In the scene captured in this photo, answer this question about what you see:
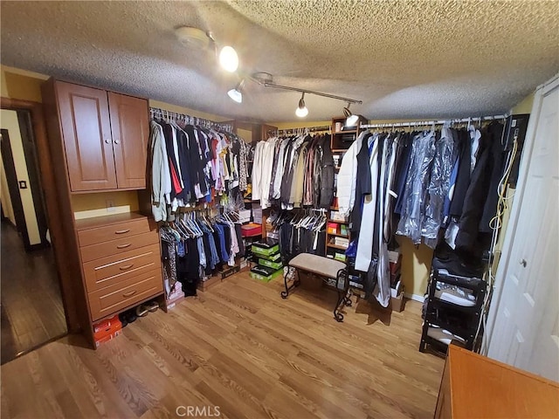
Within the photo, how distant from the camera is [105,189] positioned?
6.03ft

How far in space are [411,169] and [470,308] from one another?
3.94 feet

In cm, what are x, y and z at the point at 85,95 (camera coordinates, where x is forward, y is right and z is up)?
(166, -142, 83)

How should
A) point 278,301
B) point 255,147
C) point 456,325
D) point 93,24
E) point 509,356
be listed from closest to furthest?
point 93,24 → point 509,356 → point 456,325 → point 278,301 → point 255,147

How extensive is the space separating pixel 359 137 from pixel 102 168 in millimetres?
2330

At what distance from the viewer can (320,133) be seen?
9.27 ft

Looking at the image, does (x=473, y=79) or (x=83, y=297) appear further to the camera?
(x=83, y=297)

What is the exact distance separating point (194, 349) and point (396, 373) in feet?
5.24

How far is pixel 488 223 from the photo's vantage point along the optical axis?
1.75 m

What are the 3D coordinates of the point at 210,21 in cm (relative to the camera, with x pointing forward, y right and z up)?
(98, -30, 81)

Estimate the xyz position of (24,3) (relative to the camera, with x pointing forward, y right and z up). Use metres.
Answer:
(0.88, -0.99, 0.80)

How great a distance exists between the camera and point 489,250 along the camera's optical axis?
6.18 ft

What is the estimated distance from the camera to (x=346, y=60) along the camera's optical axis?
1.27 m

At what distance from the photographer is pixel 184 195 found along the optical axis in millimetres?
2225

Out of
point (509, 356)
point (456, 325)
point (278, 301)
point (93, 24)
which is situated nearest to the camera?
point (93, 24)

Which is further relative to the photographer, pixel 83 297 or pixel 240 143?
pixel 240 143

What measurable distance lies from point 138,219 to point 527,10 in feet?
8.56

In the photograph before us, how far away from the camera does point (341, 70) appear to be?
140 cm

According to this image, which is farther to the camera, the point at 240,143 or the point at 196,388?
the point at 240,143

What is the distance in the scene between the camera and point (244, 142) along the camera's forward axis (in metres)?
3.03

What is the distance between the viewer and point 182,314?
2.31 metres

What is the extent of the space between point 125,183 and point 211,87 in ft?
3.59

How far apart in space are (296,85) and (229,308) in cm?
221
